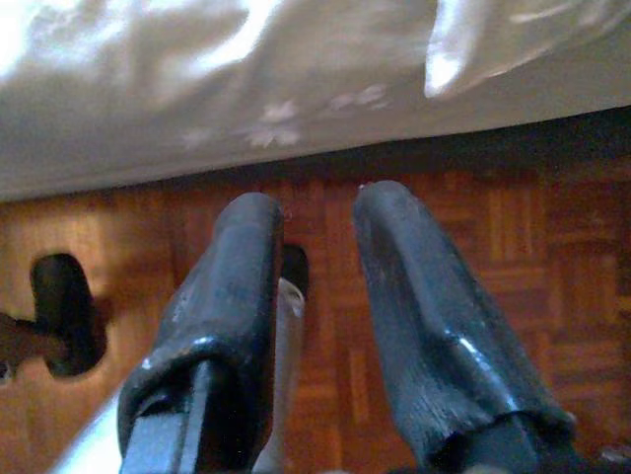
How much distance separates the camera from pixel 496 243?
685 mm

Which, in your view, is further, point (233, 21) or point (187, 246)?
point (187, 246)

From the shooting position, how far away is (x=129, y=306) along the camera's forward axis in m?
0.67

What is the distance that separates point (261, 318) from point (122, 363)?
2.368 ft

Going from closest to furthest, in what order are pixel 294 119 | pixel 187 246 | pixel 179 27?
pixel 179 27 → pixel 294 119 → pixel 187 246

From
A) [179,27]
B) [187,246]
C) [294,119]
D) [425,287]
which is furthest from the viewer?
[187,246]

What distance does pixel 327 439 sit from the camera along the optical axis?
706 millimetres

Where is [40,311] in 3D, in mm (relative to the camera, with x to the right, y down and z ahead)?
(-427, 127, 623)

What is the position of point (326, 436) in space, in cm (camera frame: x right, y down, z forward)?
(2.8, 36.9, 70.5)

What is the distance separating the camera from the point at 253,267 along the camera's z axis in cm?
6.6

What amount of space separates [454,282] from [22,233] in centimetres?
75.9

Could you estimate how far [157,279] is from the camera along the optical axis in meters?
0.66

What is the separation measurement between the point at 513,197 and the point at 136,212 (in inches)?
25.08

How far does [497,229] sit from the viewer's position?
0.68m

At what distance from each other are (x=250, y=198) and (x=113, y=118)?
0.812ft

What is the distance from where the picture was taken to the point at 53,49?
224 millimetres

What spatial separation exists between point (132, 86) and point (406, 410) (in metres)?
0.26

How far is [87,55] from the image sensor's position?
0.751 ft

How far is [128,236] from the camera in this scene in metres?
0.65

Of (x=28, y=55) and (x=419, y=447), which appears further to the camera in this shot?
(x=28, y=55)

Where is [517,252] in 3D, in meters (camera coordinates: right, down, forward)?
(0.361, 0.037, 0.687)

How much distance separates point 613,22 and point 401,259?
0.27 m
